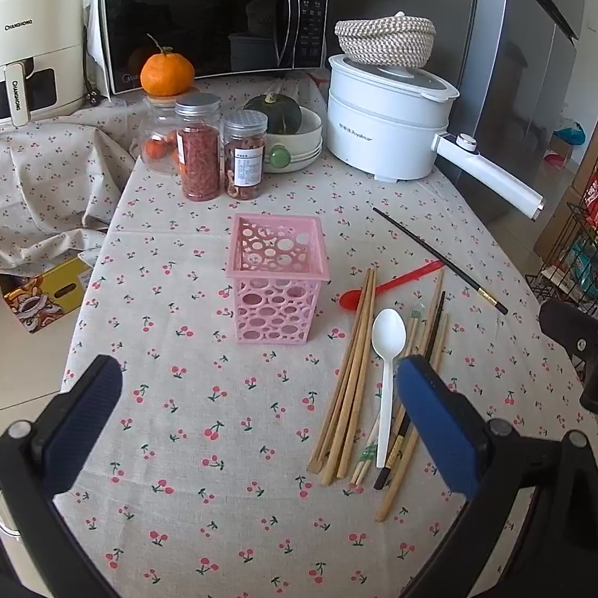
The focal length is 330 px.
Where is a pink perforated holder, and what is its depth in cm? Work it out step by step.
Pixel: (292, 246)
Edge pixels: (275, 342), (279, 215)
Span in the image = √((279 − 275)² + (342 − 215)²) = 127 px
Actual span ≈ 11.7 cm
Depth = focal length × actual span / span in the image = 330 × 11.7 / 127 = 30.4 cm
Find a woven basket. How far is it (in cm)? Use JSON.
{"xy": [393, 40], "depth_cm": 38.6}
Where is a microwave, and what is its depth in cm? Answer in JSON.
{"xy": [232, 12], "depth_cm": 46.8}
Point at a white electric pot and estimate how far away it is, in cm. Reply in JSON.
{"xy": [386, 125], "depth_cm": 44.3}
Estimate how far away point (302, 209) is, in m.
0.459
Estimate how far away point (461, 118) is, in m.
0.544
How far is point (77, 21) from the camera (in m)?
0.423
